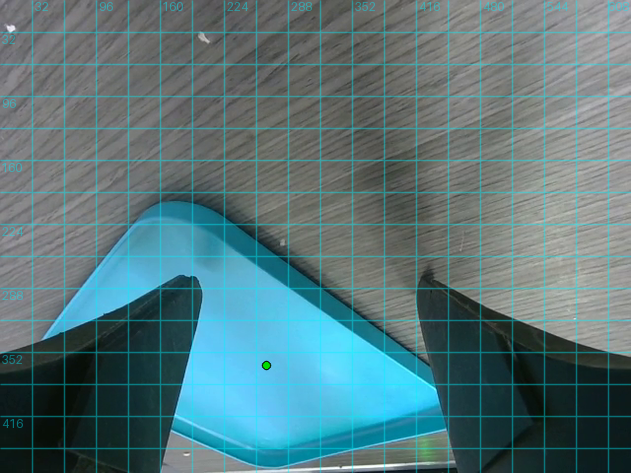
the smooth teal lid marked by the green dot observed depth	20.8 centimetres.
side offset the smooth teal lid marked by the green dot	Left by 2.3 centimetres.
